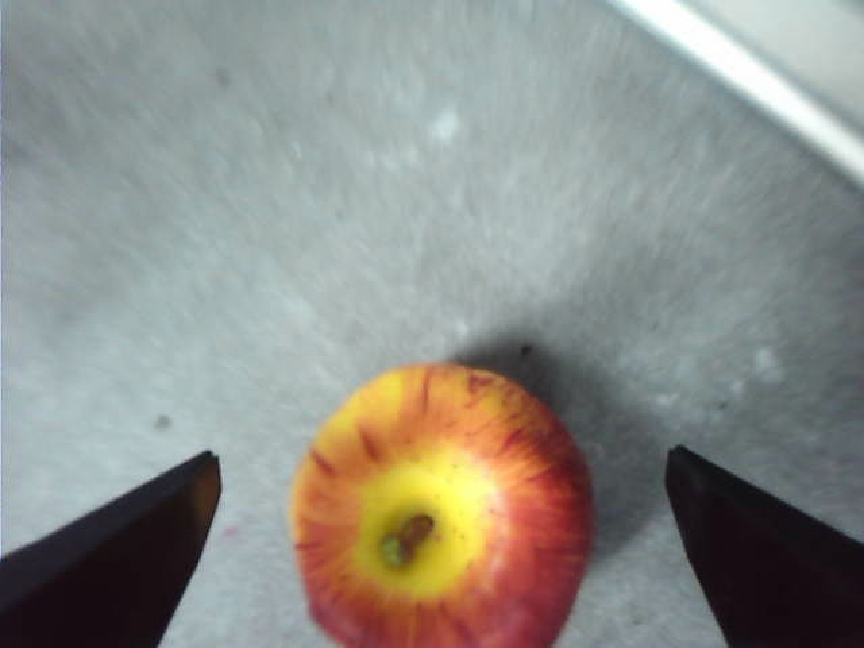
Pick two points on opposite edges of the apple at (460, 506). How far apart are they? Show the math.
Physical size ~ 6.3 cm
Edges: (290, 506), (591, 506)
Apparent size = 591 - 290 = 301 px
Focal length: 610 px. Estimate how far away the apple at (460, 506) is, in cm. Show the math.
Depth = focal length * physical size / apparent size = 610 * 6.3 / 301 = 12.8 cm
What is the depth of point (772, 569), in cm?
8.8
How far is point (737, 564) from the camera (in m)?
0.097
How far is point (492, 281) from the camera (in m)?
0.184
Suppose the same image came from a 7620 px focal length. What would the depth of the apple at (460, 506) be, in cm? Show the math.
Depth = focal length * physical size / apparent size = 7620 * 6.3 / 301 = 159.5 cm
